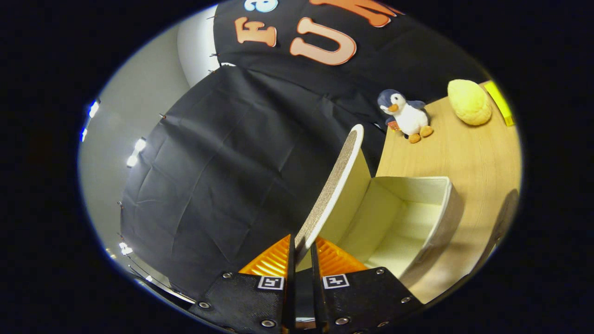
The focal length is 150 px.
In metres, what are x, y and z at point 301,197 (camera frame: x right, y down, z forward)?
(0.000, 0.154, 0.818)

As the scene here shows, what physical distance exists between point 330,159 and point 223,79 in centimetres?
103.9

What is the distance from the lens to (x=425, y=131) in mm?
370

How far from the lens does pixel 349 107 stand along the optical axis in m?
0.841

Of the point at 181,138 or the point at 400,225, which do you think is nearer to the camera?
the point at 400,225

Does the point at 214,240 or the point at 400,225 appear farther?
the point at 214,240

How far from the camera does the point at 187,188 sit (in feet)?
2.174

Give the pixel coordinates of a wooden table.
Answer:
(463, 153)

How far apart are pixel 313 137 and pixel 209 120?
2.227ft

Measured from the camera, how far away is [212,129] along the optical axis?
2.545 feet

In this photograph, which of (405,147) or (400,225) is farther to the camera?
(405,147)

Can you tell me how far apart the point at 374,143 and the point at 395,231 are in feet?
2.517

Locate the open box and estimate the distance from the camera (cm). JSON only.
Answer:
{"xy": [408, 223], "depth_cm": 30.6}

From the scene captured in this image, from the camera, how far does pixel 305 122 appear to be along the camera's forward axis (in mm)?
914

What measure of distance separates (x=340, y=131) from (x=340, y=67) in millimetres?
458

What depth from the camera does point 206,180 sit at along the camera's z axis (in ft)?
2.307

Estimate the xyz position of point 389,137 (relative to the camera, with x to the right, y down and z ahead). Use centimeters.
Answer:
(41.0, -19.4, 61.1)

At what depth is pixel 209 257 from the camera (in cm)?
59.9

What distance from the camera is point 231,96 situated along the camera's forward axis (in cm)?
84.8
